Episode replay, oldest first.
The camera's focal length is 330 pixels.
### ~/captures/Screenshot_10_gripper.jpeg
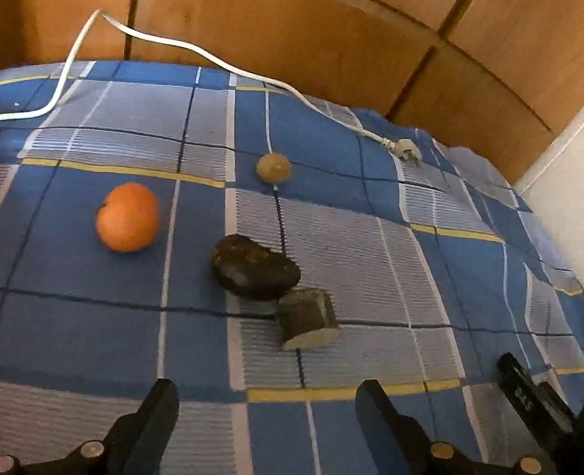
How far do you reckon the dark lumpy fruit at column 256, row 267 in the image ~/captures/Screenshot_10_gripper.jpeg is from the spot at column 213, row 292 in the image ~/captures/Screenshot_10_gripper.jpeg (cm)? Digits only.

3.2

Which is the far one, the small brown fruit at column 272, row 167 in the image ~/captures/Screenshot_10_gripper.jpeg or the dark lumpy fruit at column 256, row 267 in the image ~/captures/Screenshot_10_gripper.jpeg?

small brown fruit

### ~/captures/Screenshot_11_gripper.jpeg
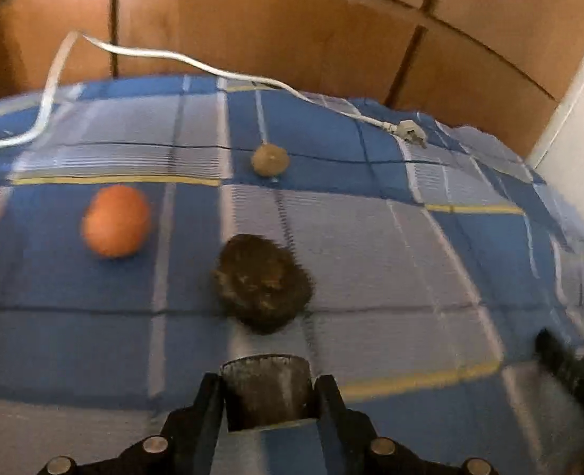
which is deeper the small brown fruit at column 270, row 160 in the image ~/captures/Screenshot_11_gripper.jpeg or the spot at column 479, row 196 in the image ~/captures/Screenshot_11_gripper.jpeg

spot at column 479, row 196 in the image ~/captures/Screenshot_11_gripper.jpeg

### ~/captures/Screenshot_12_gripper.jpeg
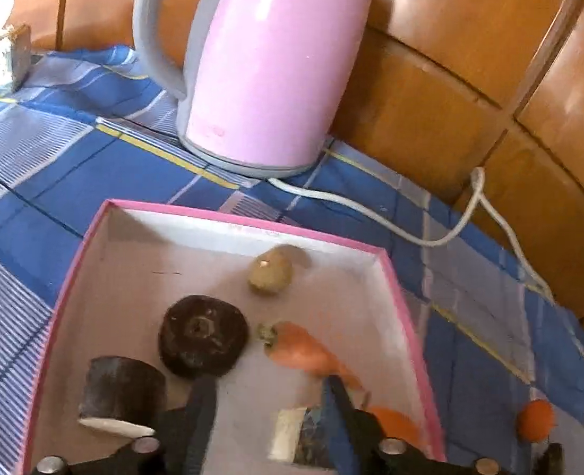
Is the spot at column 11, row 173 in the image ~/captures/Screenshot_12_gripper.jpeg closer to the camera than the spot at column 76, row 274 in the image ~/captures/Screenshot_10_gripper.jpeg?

Nope

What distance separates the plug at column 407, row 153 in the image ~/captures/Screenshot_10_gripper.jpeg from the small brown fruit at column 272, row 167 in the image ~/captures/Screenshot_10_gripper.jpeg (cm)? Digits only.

20.6

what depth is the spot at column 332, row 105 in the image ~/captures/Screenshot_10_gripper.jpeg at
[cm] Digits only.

42.5

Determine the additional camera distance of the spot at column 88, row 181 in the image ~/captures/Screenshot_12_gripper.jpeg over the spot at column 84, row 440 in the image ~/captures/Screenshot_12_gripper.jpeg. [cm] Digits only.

12.0

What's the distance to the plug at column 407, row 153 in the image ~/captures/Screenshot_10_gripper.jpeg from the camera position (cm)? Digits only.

37.7

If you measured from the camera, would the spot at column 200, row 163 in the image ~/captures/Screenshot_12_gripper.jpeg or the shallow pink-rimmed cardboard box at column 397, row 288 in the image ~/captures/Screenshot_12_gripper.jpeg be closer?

shallow pink-rimmed cardboard box at column 397, row 288 in the image ~/captures/Screenshot_12_gripper.jpeg

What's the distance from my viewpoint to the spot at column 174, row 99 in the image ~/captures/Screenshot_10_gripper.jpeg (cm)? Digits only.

30.0

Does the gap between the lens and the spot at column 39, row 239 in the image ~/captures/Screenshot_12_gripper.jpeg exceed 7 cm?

Yep

